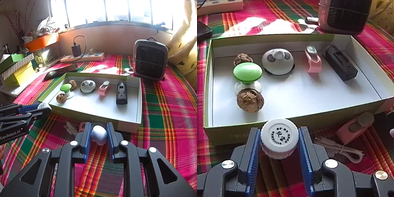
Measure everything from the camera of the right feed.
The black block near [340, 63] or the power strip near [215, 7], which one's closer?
The black block is closer to the camera.
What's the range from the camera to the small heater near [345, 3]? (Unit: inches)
About 11.6 inches from the camera.
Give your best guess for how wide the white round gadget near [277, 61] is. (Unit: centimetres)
That'd be about 4.6 centimetres.
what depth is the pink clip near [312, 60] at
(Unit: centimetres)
Roughly 23.1 centimetres.
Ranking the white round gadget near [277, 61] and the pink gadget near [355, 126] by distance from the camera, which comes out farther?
The white round gadget is further.
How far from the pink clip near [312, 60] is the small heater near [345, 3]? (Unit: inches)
Best guess: 6.8 inches.
